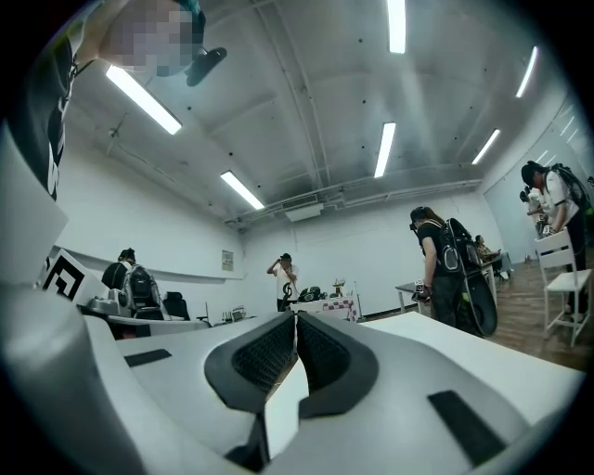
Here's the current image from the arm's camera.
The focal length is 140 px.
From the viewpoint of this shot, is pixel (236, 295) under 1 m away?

No.

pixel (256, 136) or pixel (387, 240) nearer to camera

Pixel (256, 136).

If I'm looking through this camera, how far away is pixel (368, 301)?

2.93 m.

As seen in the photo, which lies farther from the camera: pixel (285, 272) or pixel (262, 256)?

Pixel (262, 256).

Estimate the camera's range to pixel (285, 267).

2.49 m.

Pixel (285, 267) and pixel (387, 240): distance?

2.59 m.

